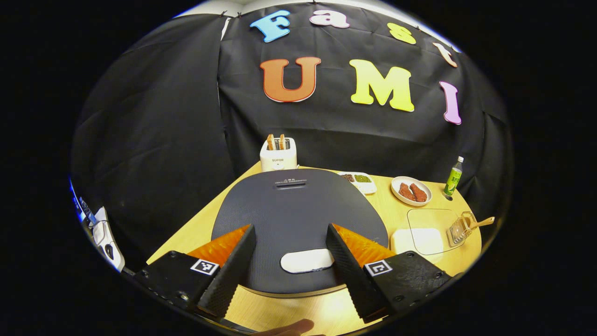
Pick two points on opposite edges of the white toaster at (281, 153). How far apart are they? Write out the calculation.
Physical size ≈ 11.9 cm
Edges: (259, 155), (296, 152)
Size in pixels = √((296 - 259)² + (155 - 152)²) = 37 px
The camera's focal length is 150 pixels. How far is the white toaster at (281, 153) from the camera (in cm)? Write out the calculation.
Depth = focal length × physical size / size in pixels = 150 × 11.9 / 37 = 48.2 cm
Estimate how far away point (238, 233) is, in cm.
12.3
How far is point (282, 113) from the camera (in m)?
0.67
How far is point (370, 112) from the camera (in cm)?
59.0
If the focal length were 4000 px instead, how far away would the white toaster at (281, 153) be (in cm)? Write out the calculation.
Depth = focal length × physical size / size in pixels = 4000 × 11.9 / 37 = 1286.5 cm
